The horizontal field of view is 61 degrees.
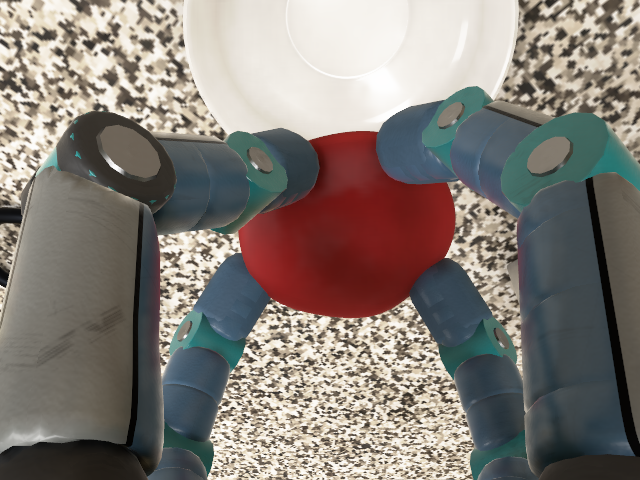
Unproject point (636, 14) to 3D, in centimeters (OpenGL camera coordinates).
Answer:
(17.3, 12.4, -29.9)

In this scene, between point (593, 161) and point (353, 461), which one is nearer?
point (593, 161)

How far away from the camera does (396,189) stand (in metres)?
0.120

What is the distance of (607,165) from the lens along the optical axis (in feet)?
0.209

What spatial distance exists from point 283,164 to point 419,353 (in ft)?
1.390

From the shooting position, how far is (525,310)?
0.061m

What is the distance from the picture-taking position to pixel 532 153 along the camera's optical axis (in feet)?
0.235

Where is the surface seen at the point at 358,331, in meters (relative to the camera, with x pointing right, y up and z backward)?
(0.034, -0.080, -0.478)

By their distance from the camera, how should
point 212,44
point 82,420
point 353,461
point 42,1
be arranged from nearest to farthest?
point 82,420, point 212,44, point 42,1, point 353,461

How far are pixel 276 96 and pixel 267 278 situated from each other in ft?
0.686

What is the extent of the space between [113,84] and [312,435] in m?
0.419

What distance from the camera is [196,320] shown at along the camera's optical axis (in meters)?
0.132

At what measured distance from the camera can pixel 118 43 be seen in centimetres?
31.7

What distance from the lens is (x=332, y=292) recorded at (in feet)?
0.439

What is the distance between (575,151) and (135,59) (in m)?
0.308

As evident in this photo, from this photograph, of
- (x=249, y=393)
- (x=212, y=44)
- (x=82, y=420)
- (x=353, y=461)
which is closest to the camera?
(x=82, y=420)

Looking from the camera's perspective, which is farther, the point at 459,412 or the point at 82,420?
the point at 459,412

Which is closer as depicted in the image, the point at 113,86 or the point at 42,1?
the point at 42,1

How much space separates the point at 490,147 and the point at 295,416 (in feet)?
1.738

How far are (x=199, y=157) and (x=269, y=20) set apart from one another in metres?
0.239

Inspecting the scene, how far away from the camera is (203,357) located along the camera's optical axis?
12.6 cm

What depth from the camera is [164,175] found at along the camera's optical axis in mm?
73

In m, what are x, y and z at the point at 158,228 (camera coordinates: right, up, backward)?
(-0.023, 0.002, -0.078)
